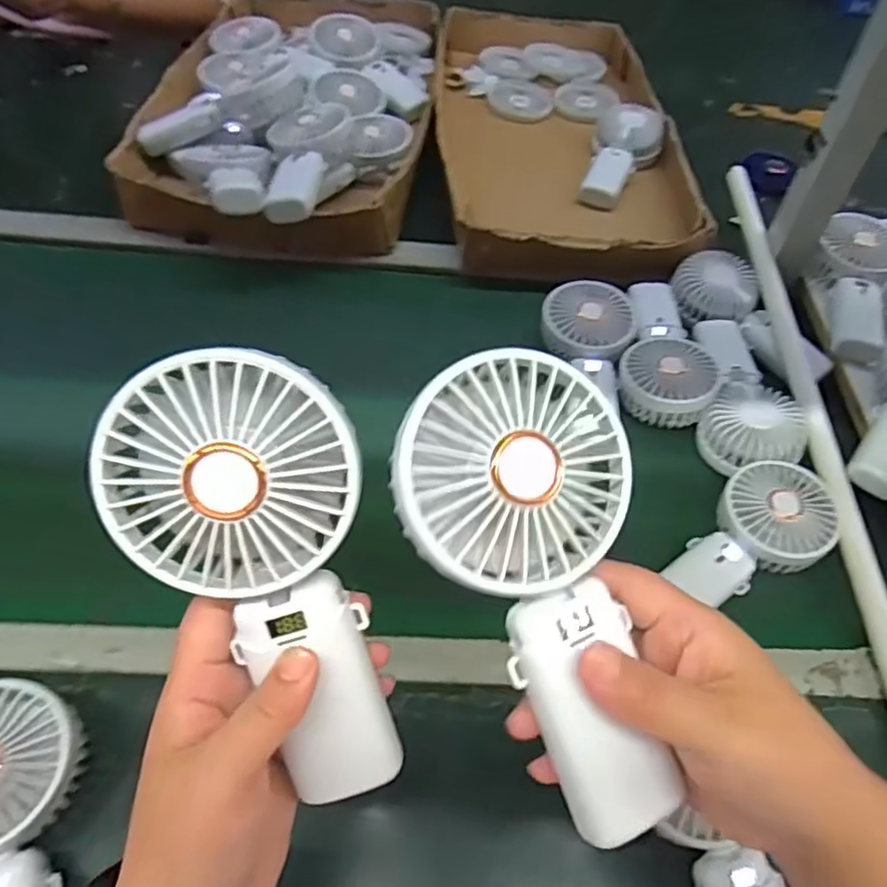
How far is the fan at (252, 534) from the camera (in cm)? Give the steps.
Edge pixels: (124, 383), (402, 767)
Real size: about 18.2 cm
Size in pixels = sqrt((402 - 124)^2 + (767 - 383)^2) = 474 px
Focal length: about 660 px
Depth = focal length * real size / size in pixels = 660 * 18.2 / 474 = 25.3 cm
